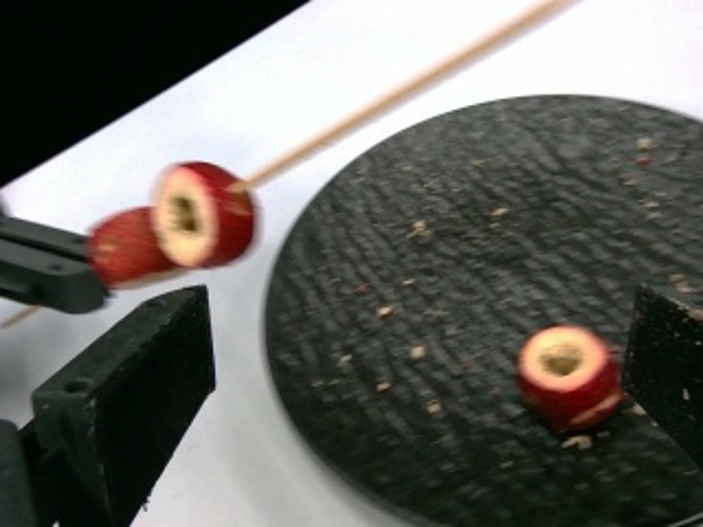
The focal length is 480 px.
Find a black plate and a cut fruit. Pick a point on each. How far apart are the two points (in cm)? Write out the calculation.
Black plate: at (493, 227), depth ≈ 21.6 cm
Cut fruit: at (203, 214), depth ≈ 12.7 cm
Difference across the image ≈ 9.9 cm
Depth difference = 21.6 - 12.7 = 8.9 cm
Distance = √(difference across the image² + depth difference²) = √(9.9² + 8.9²) = 13.3 cm
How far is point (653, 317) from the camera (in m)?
0.085
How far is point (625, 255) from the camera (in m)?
0.185
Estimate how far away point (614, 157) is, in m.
0.213
